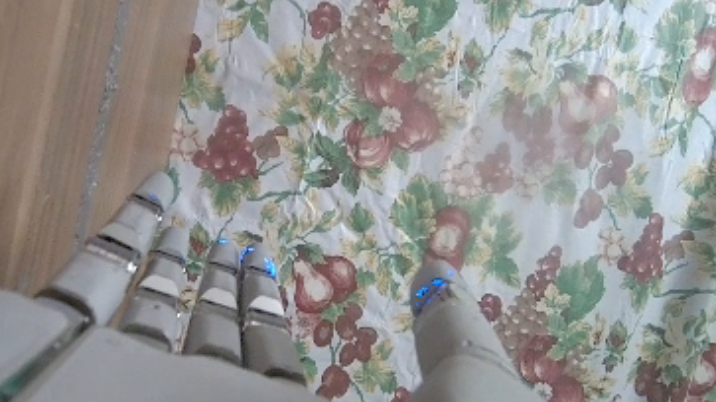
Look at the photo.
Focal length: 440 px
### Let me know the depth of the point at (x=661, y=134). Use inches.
About 27.9 in from the camera.

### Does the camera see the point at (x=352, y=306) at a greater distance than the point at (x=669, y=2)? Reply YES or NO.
NO.

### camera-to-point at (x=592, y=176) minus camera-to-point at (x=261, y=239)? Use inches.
My estimate is 4.8 in.

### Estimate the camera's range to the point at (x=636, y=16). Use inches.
Roughly 27.3 in.

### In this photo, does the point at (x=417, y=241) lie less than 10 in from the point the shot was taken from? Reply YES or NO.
NO.

